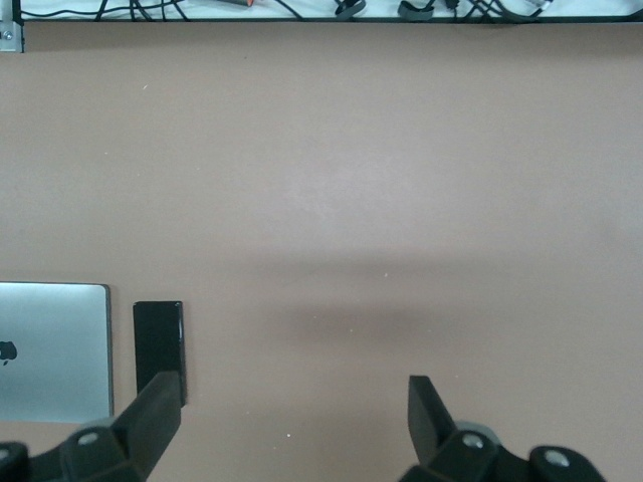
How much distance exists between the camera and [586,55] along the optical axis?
1.677 ft

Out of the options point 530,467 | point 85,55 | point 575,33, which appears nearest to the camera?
point 530,467

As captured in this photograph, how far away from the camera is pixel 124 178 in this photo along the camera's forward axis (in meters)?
0.561

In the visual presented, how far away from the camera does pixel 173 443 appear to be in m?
0.582

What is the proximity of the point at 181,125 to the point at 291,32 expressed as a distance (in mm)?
201

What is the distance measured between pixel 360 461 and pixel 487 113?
1.721 feet

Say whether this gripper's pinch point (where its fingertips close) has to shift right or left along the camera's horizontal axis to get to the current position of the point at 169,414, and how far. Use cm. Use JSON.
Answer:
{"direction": "left", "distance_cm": 4.5}

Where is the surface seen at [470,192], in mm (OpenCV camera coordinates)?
(201, -69, 532)

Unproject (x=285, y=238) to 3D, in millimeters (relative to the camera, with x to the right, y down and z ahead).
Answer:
(-54, -6, 552)

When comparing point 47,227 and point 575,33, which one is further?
point 47,227

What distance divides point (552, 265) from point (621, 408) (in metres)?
0.223

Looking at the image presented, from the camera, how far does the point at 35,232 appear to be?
57.5 cm

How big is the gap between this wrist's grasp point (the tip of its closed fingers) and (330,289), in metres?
0.389

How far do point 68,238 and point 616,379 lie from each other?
0.810m

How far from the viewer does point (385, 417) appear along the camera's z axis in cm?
55.9

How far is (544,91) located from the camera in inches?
20.38

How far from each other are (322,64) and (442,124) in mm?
184

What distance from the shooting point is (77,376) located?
0.577 metres

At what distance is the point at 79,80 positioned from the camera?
1.823ft

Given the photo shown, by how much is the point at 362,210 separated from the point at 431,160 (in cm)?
11.7

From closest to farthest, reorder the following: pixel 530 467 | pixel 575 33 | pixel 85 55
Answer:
pixel 530 467
pixel 575 33
pixel 85 55

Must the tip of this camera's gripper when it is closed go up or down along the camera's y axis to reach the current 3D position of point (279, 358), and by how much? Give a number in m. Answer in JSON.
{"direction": "down", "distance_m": 0.109}

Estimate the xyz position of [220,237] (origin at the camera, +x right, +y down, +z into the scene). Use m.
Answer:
(-0.148, -0.007, 0.558)

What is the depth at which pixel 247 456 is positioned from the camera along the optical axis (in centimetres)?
57.5

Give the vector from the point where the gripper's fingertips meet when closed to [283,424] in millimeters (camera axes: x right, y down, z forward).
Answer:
(-48, 207, 405)

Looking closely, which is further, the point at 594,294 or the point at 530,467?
the point at 594,294
